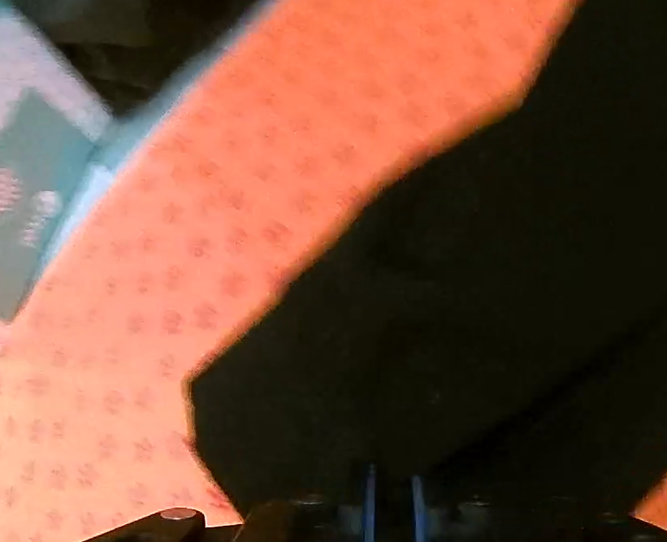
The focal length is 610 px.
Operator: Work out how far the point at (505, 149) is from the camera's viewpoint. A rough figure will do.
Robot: Its depth is about 215 mm.
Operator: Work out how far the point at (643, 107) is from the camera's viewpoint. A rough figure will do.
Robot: Its depth is about 202 mm.
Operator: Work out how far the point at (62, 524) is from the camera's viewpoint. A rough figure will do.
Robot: Its depth is about 230 mm.
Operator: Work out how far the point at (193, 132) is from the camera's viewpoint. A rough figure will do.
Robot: Its depth is about 295 mm.
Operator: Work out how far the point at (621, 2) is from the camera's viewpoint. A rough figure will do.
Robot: Its depth is about 224 mm.
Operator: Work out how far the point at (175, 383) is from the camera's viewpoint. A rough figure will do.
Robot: Its depth is about 236 mm.
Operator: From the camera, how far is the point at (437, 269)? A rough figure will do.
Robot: 203 mm.
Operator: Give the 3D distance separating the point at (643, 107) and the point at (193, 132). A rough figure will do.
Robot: roughly 209 mm
